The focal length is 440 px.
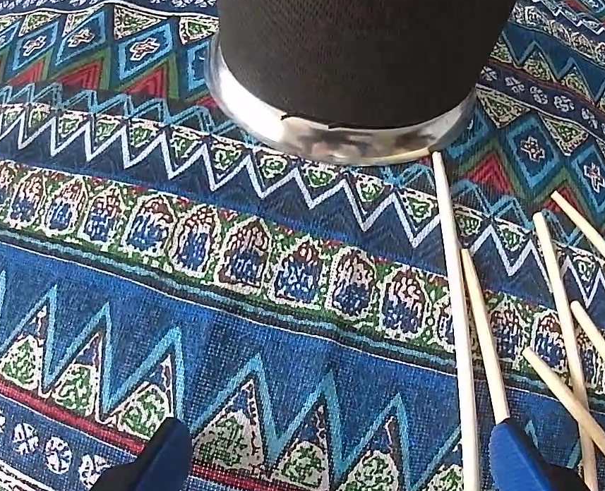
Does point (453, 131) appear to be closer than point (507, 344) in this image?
No

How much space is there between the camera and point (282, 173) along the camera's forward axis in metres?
0.16

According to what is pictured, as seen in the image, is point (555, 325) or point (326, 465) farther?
point (555, 325)

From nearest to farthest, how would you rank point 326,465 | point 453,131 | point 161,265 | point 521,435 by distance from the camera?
point 521,435 < point 326,465 < point 161,265 < point 453,131

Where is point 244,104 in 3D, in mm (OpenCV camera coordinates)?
(-23, -55, 162)

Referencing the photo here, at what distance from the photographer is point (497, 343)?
0.441 feet

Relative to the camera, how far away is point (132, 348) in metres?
0.13

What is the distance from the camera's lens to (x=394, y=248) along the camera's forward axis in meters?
0.15

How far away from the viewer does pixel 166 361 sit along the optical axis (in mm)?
126

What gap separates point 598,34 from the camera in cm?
22.9

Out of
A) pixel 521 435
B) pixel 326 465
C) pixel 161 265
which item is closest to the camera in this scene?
pixel 521 435

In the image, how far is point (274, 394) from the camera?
0.407ft

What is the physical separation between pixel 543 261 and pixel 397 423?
86 mm

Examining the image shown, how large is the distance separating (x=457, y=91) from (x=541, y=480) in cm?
13.5

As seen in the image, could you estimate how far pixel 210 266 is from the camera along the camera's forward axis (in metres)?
0.14

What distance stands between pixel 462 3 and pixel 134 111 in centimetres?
12.8

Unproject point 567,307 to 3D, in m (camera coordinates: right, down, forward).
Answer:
(0.097, 0.020, 0.138)

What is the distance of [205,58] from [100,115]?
51mm

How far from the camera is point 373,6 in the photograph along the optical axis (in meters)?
0.11

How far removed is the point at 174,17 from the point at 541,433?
9.66 inches

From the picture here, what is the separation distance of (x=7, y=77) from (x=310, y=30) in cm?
17.0

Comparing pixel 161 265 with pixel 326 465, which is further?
pixel 161 265

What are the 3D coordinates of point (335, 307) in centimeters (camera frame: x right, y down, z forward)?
(1.0, 1.9, 13.5)
